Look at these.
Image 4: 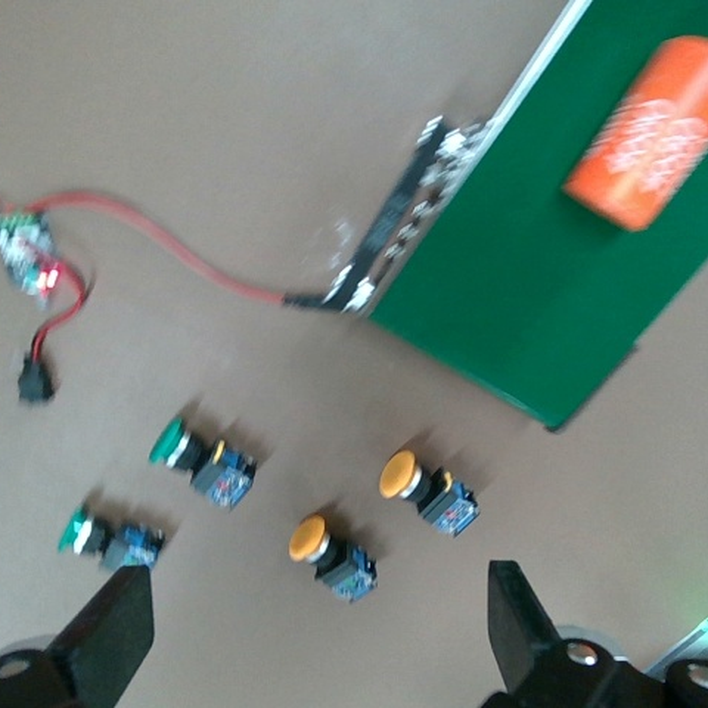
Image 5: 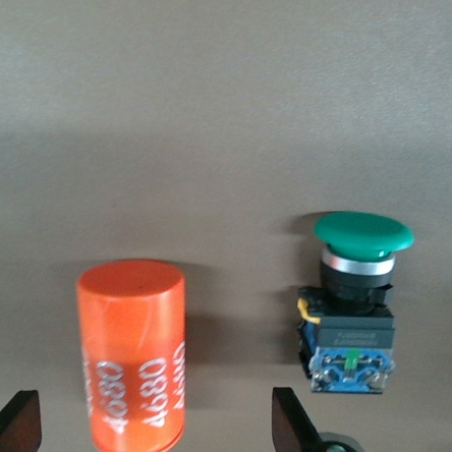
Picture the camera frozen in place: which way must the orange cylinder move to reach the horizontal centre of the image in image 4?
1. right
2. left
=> 2
